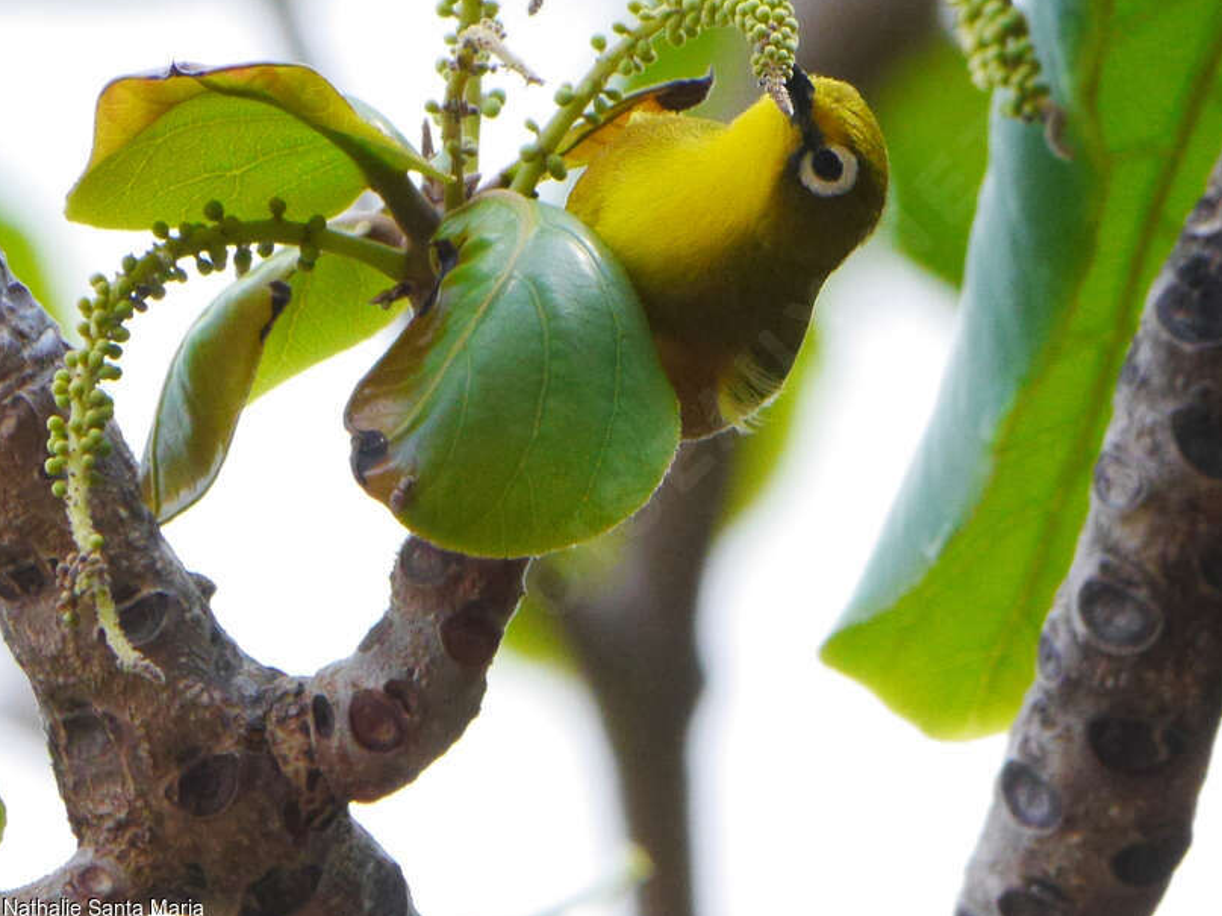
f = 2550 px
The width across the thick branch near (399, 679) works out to 17 mm.
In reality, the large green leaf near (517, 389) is 41 mm wide.
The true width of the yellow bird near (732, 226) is 37 mm.
